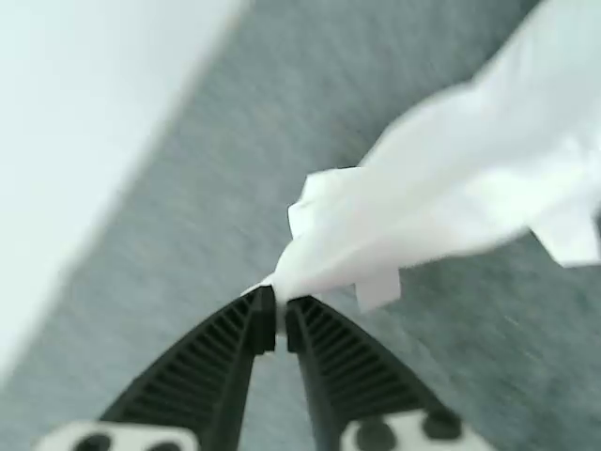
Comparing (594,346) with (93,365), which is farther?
(93,365)

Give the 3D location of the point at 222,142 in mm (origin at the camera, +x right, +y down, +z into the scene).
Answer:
(-81, -89, 449)

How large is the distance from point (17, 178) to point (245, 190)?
21.7cm

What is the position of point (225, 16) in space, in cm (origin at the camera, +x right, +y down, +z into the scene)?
(-8.0, -22.9, 46.4)

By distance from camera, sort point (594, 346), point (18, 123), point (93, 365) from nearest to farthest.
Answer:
point (594, 346) → point (18, 123) → point (93, 365)

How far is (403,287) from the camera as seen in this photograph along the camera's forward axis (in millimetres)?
337

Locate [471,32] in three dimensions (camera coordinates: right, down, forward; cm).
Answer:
(14.8, -16.5, 36.4)

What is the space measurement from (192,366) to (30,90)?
38.4cm

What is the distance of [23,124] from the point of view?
38.7cm

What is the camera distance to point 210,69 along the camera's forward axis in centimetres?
47.9

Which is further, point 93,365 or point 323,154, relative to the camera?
point 93,365

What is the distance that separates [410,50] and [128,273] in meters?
0.36

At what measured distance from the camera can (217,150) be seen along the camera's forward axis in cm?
44.9

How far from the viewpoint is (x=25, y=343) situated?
19.46 inches

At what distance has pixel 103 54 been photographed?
401mm

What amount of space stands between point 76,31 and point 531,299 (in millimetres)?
431

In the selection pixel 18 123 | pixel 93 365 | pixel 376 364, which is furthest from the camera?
pixel 93 365

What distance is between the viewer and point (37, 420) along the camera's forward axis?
0.47 m

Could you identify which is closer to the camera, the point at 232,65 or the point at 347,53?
the point at 347,53

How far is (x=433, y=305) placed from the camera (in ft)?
1.07

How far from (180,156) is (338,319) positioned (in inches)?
15.54

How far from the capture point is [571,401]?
0.28 m

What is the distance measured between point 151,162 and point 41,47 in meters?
0.15
